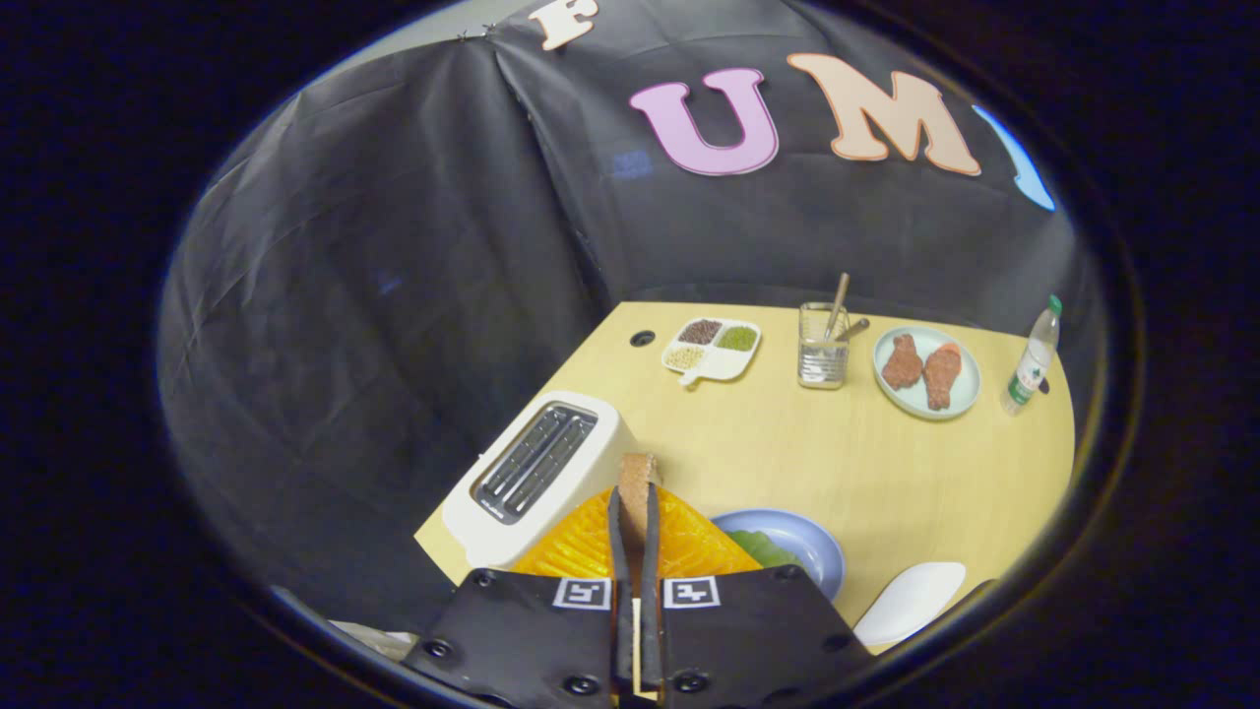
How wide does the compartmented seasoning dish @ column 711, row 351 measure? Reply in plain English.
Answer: Looks like 177 mm.
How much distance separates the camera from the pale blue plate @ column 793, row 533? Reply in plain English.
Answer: About 275 mm.
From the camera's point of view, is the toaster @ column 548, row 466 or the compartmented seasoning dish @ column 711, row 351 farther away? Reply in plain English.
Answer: The compartmented seasoning dish, I'd say.
